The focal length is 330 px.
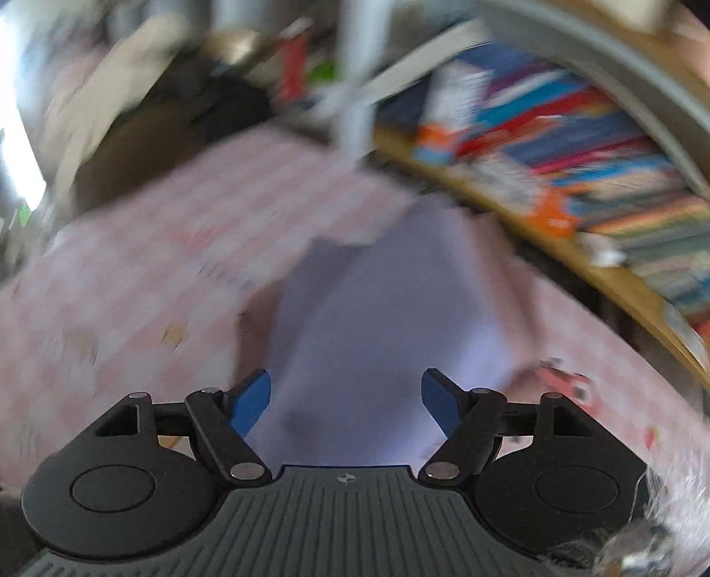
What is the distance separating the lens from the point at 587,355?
0.290 metres

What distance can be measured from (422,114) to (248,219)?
0.930ft

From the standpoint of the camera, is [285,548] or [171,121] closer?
[285,548]

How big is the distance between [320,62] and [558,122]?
1.300ft

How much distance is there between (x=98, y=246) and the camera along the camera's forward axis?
0.299m

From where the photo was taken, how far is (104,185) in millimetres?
340

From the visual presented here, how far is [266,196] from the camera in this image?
0.374m

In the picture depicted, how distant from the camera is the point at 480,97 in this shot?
1.130 ft

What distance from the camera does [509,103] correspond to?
326mm

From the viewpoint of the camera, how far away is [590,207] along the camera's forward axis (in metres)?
0.338

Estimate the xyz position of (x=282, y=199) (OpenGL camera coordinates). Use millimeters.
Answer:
(-73, 115, -374)

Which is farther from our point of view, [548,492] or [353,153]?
[353,153]

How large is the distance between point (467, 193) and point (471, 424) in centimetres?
37.2

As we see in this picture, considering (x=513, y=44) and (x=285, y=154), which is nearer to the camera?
(x=513, y=44)

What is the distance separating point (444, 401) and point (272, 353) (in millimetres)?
170

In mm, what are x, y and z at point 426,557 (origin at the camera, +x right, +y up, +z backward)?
(12, -37, -36)

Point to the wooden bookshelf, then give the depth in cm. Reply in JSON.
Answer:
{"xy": [541, 243], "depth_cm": 35.4}

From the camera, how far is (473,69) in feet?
1.055
